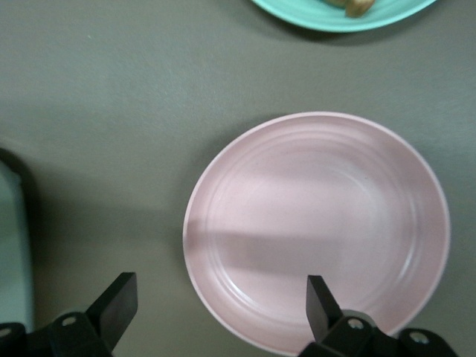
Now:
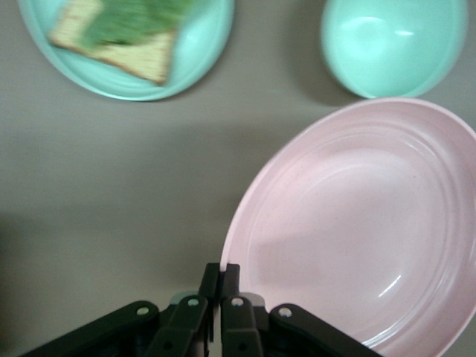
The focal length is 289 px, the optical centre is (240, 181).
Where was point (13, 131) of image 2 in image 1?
[122, 63]
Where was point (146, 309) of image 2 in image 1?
on the gripper
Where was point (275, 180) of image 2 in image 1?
moved
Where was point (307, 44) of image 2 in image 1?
out of view
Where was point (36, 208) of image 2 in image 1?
[128, 179]
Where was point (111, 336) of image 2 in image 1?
on the gripper
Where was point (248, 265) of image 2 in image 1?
moved
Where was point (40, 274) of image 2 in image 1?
[113, 271]
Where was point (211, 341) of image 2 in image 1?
on the gripper
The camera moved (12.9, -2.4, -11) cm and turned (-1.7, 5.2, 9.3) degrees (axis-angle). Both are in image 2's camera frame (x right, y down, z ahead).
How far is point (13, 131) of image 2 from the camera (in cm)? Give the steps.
In image 1: (122, 63)
Lens distortion: small
Without the rotation = (122, 63) rotated by (1.7, -5.2, -9.3) degrees = (69, 71)
Parallax in y = 71 - 131 = -60 px
Pixels from centre = 71 - 181 = -110 px
Depth = (focal length * move down - pixels from centre * move ahead) / parallax = (289 * (-2.4) - (-110) * (-11)) / (-60) = (-693.6 - 1210) / (-60) = -1903.6 / (-60) = 31.7 cm
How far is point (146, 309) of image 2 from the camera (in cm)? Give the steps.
In image 1: it moves with the camera, so can't triangulate
Estimated depth ~ 11.3 cm
